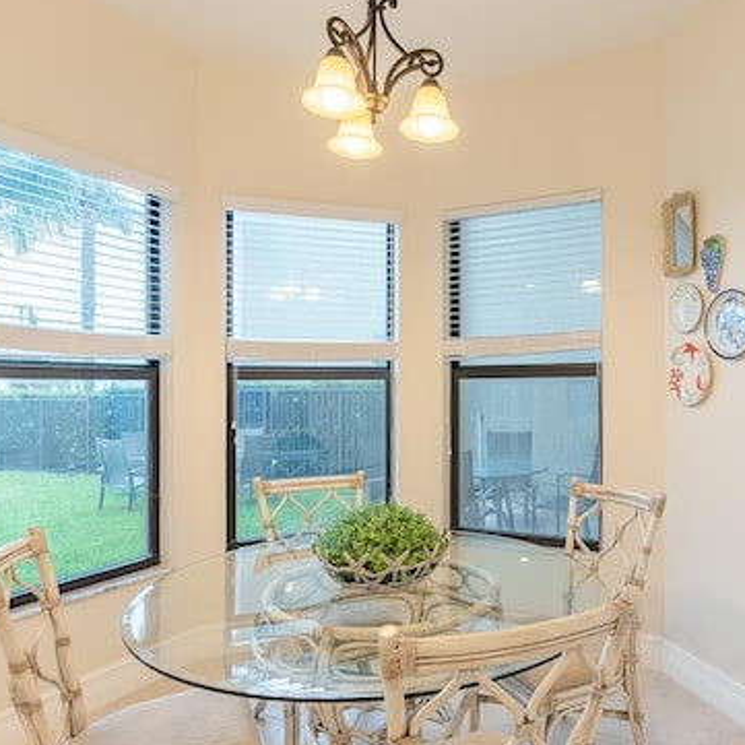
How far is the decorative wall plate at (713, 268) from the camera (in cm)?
277.1
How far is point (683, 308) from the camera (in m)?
2.924
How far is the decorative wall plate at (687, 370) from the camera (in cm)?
290.0
